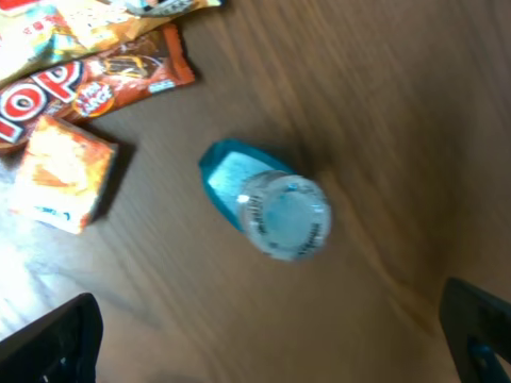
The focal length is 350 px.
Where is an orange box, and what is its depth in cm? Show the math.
Position in the image: (62, 171)
Edges: (47, 223), (83, 128)
Apparent span = √((83 - 47)² + (223 - 128)²) = 102 px
True span ≈ 7.4 cm
Distance from the camera = focal length · true span / apparent span = 350 · 7.4 / 102 = 25.4 cm
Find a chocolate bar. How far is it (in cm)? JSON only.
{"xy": [62, 89], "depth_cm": 24.5}
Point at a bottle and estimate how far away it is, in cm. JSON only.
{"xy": [268, 202], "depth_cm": 12.4}
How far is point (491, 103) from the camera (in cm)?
33.3
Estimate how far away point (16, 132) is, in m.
0.246
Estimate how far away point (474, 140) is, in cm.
33.4
